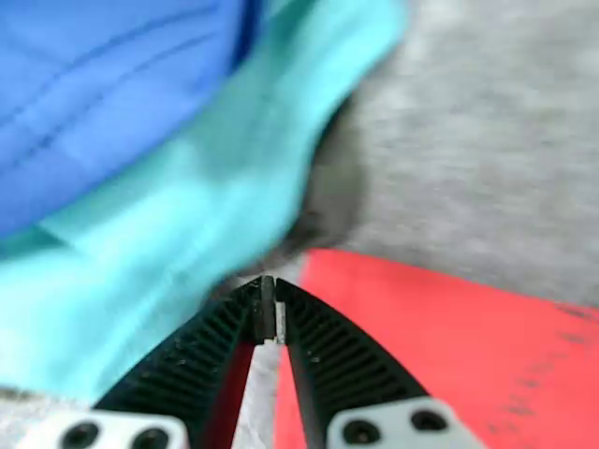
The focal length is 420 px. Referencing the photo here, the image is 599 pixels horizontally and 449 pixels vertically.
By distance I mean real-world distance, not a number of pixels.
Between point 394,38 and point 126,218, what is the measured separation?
0.103 metres

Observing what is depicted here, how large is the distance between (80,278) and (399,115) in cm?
11.8

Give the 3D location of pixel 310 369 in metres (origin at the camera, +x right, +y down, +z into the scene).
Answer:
(0.005, 0.031, 0.089)

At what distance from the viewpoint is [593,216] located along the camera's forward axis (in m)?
0.142

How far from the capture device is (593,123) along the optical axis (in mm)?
134

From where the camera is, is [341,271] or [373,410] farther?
[341,271]

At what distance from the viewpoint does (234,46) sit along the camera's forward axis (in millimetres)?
136

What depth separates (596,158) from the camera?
136 mm

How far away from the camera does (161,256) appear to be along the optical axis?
0.145 meters

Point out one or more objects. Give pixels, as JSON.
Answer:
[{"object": "blue shirt", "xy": [102, 85]}]

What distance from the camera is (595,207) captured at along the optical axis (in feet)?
0.463

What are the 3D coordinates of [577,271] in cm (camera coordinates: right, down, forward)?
(10.1, 1.8, 15.0)

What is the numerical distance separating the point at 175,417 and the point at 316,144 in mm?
96

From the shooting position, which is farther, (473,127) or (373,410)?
(473,127)

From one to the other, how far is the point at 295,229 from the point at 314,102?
0.045 meters

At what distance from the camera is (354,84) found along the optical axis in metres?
0.136

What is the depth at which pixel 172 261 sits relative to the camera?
146mm
